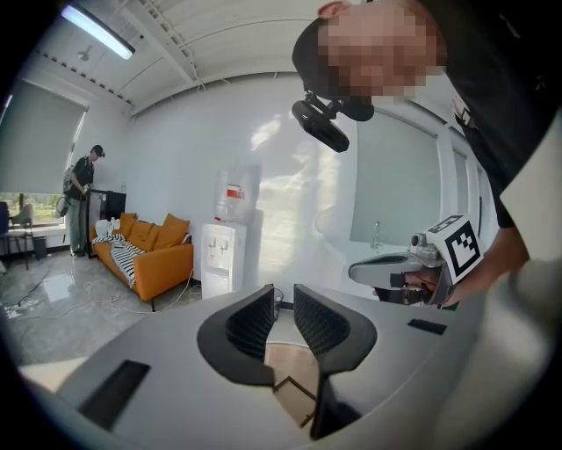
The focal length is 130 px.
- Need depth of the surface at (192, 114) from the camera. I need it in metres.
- 1.37 m
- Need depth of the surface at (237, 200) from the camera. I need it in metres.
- 1.10 m
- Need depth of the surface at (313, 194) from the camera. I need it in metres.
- 1.24 m
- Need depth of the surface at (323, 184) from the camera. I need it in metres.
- 1.22 m
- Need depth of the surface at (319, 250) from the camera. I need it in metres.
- 1.24 m
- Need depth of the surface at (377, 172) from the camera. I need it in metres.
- 1.27 m
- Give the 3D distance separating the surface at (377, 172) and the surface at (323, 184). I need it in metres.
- 0.72 m
